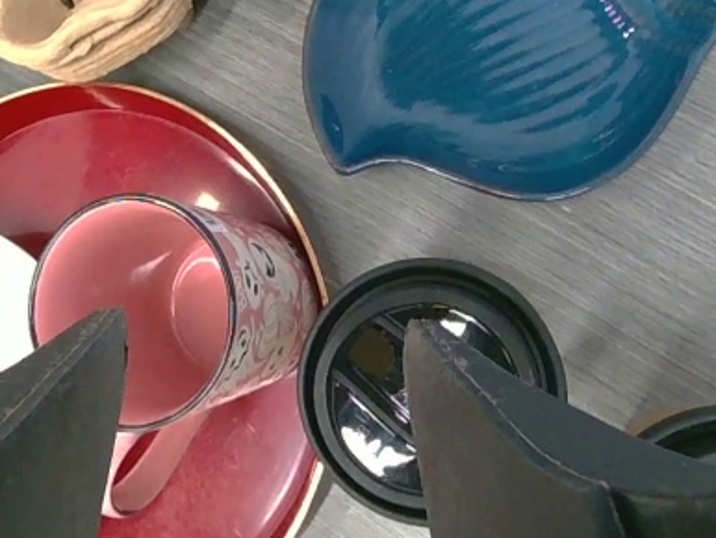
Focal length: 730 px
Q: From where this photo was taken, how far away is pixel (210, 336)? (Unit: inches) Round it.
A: 14
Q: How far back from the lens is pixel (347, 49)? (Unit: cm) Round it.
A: 34
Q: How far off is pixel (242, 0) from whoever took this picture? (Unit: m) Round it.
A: 0.38
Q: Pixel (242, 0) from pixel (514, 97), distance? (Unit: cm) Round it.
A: 15
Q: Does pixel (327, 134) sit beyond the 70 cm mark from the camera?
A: no
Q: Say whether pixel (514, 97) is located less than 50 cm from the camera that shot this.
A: yes
